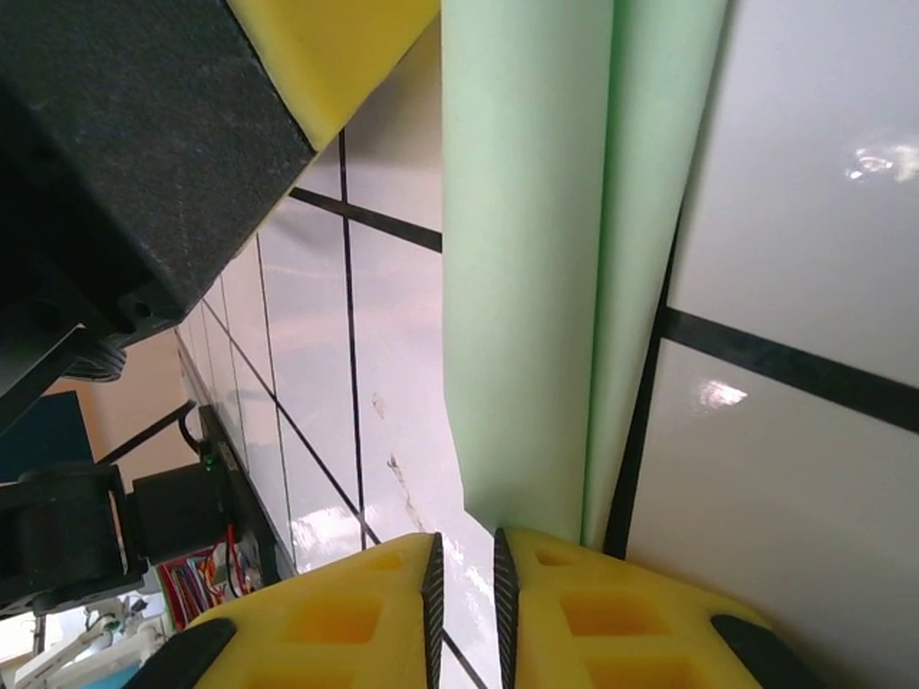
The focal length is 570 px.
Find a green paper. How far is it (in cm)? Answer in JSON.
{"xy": [524, 61], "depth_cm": 6.3}
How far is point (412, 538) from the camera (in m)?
0.085
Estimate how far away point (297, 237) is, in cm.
18.7
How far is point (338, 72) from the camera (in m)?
0.070
